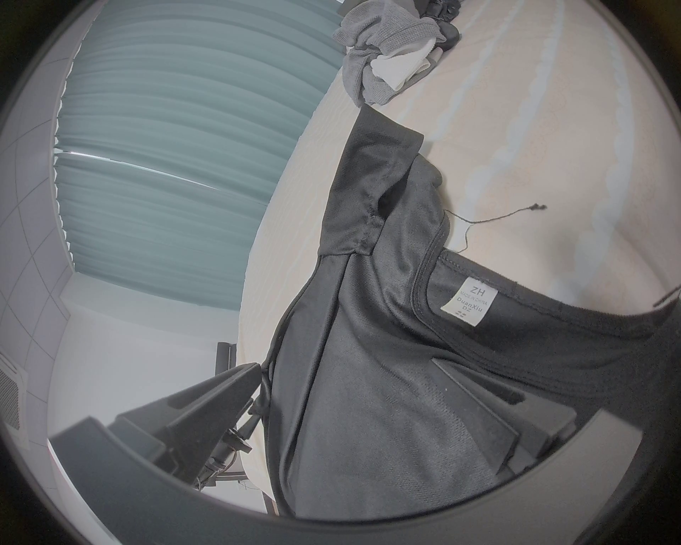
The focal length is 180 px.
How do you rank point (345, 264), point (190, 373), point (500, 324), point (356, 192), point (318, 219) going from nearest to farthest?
point (500, 324) → point (356, 192) → point (345, 264) → point (318, 219) → point (190, 373)

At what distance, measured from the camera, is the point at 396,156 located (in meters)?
0.133

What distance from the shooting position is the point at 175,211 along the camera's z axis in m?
1.220

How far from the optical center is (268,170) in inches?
49.66

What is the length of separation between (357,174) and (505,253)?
0.133 metres

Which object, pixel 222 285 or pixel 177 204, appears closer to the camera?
pixel 177 204

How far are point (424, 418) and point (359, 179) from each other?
0.625 feet

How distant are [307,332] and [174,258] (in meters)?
2.123

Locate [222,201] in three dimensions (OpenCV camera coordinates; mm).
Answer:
(-984, -596, 1317)

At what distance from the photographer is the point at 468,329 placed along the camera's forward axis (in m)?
0.088

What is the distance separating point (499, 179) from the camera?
0.278 feet

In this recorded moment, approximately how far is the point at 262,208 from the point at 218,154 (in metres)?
0.573

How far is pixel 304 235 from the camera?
0.348 metres

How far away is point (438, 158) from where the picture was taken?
0.416 ft

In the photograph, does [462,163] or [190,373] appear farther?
[190,373]

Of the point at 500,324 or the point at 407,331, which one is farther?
the point at 407,331

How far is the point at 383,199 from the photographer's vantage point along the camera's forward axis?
157mm

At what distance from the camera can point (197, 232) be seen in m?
1.423

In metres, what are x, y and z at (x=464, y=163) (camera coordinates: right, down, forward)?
(0.092, -0.081, 0.107)

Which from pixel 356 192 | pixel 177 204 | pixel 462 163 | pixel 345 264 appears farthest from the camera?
pixel 177 204

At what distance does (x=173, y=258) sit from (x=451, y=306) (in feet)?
7.549

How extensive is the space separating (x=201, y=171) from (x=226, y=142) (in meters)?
0.304

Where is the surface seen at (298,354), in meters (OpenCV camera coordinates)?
(-0.058, 0.116, 0.245)
